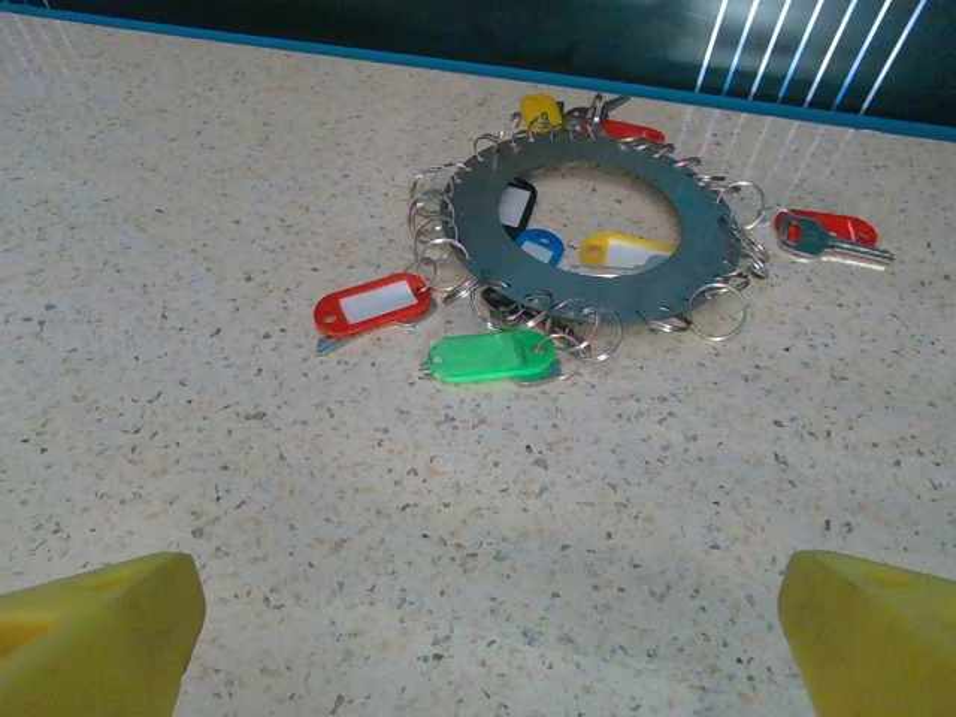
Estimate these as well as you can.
Tap the red tag at pixel (371, 303) on its side farthest from the yellow tag at pixel (628, 248). Does it scoot left or right as the camera sees it?
right
Suppose something hits the red tag at pixel (371, 303) on the side opposite the yellow tag at pixel (628, 248). Does the red tag at pixel (371, 303) move left or right in the image?
right
In standard image coordinates, where y grows downward, which of the green tag at pixel (490, 357) or the yellow tag at pixel (628, 248) has the smaller y value?
the yellow tag
If the screen darkens row by row starting at the bottom, which of the green tag at pixel (490, 357) or the yellow tag at pixel (628, 248) goes dark first?
the green tag
